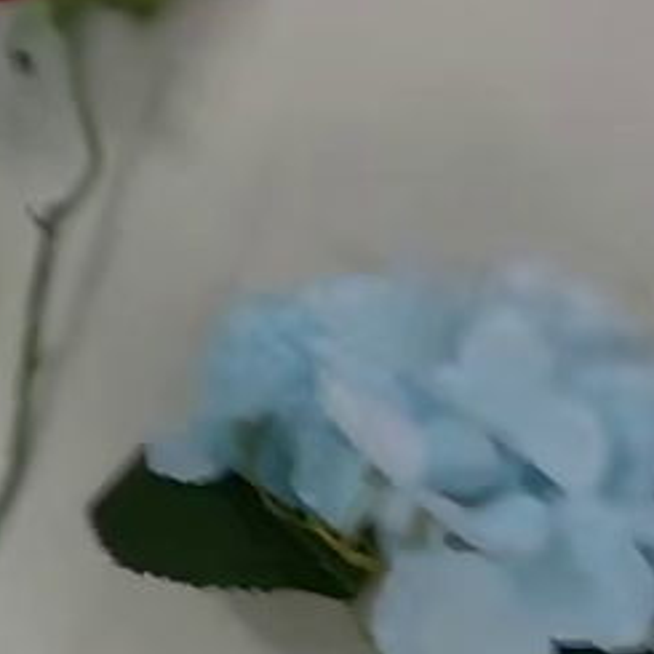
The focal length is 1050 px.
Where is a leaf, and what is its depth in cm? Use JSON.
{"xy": [225, 535], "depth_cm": 29.8}
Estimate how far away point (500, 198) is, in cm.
30.7
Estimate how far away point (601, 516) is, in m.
0.231
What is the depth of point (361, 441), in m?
0.241
